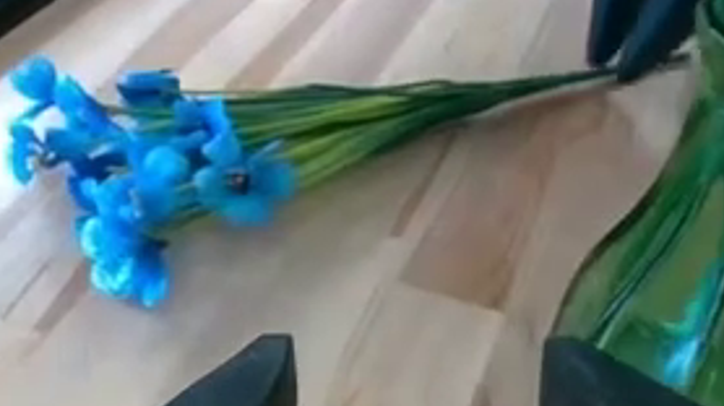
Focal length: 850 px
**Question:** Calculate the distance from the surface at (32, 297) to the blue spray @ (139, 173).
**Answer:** 2.4 in

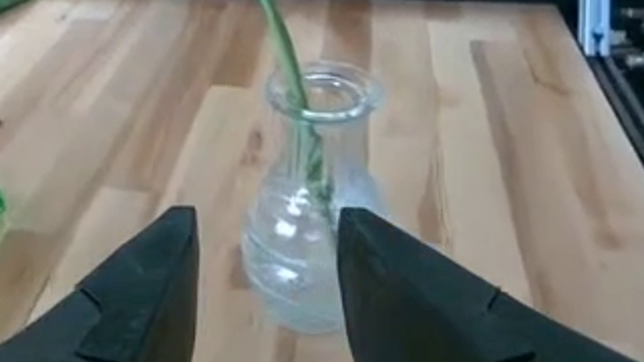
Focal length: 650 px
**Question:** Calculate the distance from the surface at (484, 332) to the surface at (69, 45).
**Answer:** 24.0 in

